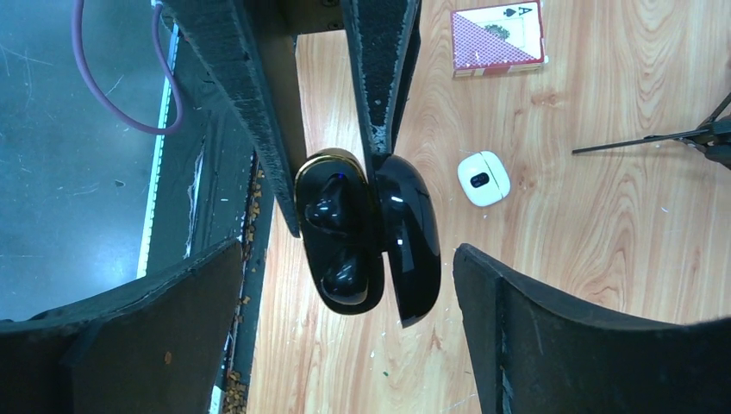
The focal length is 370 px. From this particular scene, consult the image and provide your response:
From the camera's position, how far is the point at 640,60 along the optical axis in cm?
37.6

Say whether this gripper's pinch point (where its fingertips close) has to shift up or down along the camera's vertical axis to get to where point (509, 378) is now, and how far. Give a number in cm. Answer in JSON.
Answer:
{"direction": "down", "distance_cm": 2.5}

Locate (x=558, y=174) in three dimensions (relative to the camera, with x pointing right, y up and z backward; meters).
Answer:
(0.206, 0.032, -0.385)

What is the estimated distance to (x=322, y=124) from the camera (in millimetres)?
426

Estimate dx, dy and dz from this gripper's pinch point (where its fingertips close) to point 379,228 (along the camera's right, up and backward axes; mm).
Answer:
(11, 11, 39)

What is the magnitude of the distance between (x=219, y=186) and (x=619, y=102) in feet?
1.473

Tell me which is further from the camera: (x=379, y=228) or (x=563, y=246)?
(x=563, y=246)

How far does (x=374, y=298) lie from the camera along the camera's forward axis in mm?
117

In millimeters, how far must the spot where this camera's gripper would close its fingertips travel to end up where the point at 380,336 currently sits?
290

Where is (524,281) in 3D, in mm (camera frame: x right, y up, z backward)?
(44, -21, -99)

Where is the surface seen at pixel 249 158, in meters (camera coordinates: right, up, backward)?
(-0.133, 0.055, -0.438)

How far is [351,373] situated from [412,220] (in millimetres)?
366

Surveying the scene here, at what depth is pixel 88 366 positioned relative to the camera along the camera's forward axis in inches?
2.53

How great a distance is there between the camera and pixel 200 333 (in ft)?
0.353

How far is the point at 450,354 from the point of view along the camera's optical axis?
1.301 ft

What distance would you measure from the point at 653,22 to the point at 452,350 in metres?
0.398

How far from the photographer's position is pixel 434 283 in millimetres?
101

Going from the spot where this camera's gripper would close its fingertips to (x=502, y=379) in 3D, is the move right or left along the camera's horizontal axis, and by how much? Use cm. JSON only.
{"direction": "right", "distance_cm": 4.3}

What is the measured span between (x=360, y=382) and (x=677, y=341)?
1.344ft

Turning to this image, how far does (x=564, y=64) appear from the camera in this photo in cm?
38.7

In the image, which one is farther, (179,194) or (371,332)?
(179,194)

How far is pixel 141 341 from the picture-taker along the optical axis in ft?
0.262

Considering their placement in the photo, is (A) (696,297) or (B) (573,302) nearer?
(B) (573,302)

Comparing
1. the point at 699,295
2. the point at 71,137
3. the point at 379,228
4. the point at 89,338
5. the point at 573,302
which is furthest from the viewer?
the point at 71,137

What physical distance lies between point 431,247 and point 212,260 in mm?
72

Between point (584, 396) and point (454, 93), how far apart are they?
380mm

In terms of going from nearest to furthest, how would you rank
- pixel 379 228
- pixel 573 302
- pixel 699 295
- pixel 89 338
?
pixel 89 338
pixel 573 302
pixel 379 228
pixel 699 295
